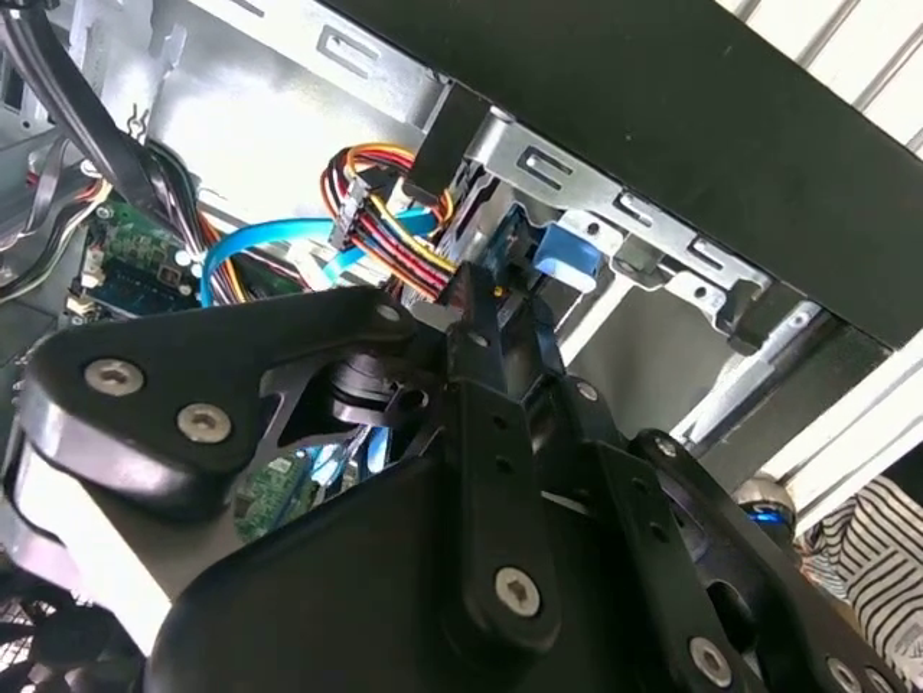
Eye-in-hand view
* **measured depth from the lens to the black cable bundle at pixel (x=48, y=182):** 21.2 cm.
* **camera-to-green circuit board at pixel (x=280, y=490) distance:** 39.5 cm.
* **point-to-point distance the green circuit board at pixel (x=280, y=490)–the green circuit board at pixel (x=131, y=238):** 19.1 cm.
